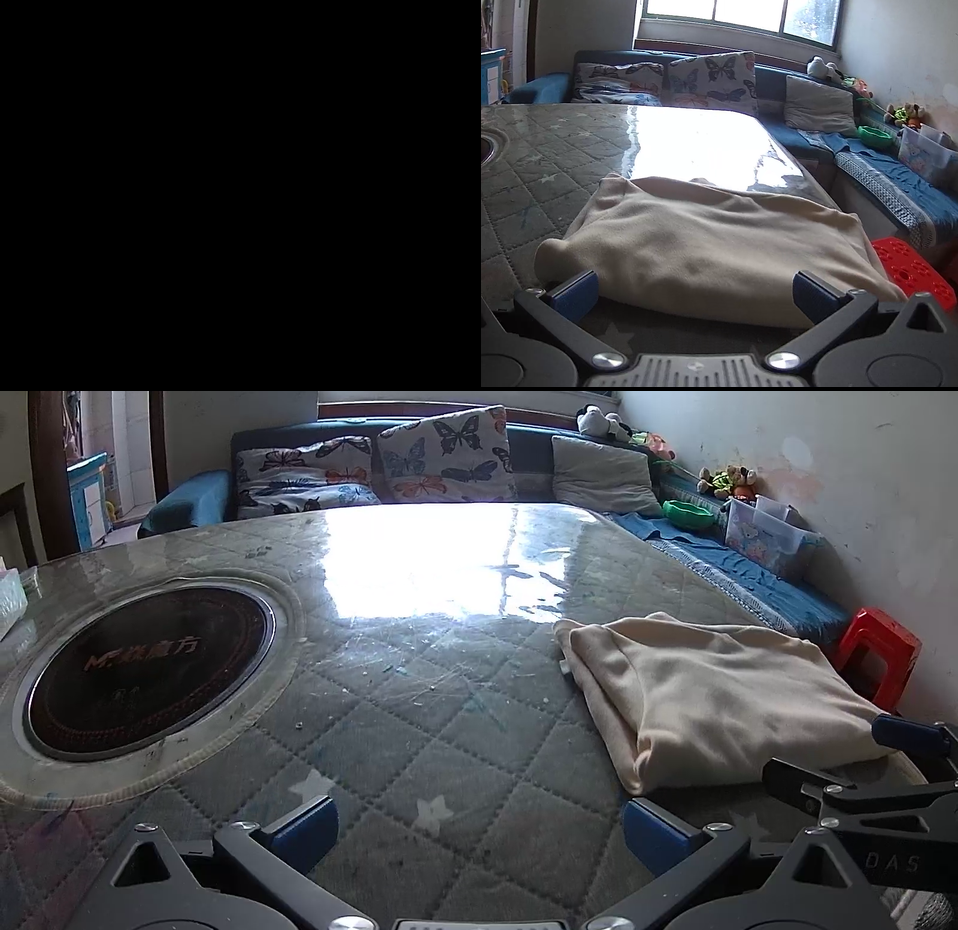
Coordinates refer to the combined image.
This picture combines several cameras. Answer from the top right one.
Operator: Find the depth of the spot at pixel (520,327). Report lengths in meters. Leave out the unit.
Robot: 0.067
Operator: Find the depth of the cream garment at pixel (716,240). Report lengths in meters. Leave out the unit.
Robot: 0.225
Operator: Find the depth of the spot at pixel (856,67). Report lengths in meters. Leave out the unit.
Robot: 2.527
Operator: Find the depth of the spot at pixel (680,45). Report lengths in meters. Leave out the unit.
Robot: 2.264
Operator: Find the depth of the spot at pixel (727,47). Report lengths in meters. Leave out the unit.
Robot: 2.588
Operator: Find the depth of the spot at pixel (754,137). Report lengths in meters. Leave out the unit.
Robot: 0.544
